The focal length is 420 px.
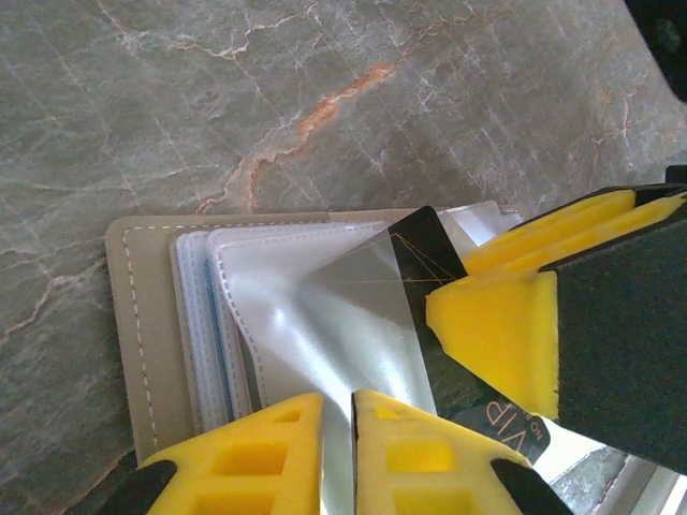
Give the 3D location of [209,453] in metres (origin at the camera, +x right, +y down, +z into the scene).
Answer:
(-0.021, 0.031, 0.068)

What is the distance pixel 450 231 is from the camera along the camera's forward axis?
143mm

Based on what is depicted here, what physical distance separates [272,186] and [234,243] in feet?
0.10

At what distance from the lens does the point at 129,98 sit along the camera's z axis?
0.331 ft

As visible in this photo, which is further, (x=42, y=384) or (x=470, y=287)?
(x=470, y=287)

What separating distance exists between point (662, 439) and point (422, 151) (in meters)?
0.11

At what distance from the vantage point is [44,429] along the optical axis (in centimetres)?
7.9

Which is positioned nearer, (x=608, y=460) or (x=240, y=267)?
(x=240, y=267)

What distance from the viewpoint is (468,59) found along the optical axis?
186 mm

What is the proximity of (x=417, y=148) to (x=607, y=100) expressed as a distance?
0.620ft

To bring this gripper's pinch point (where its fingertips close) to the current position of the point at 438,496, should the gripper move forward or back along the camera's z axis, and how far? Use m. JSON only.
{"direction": "back", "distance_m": 0.035}

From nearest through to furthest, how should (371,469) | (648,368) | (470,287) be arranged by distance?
(371,469) < (648,368) < (470,287)

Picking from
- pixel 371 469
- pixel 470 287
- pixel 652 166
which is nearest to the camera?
pixel 371 469

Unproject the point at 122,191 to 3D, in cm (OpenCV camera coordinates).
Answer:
(-4.9, -1.5, 9.6)

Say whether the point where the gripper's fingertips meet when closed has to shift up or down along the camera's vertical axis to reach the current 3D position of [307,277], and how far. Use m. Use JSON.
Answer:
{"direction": "up", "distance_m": 0.030}

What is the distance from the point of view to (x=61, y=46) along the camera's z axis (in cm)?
9.5

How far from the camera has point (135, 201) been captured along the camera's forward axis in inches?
3.82

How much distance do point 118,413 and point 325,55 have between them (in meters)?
0.12

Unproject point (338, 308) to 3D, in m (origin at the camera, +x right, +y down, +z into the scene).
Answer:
(0.000, 0.012, 0.105)

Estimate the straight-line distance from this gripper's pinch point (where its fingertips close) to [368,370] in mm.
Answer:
16

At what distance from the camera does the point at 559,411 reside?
0.09m

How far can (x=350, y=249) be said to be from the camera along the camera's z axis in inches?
4.35

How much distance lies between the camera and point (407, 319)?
11.6 cm

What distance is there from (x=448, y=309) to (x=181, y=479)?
0.248 ft

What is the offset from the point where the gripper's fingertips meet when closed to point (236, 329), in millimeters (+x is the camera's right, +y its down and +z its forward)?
(-24, -19, 1)

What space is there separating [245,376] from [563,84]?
0.777 ft

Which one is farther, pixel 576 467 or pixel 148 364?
pixel 576 467
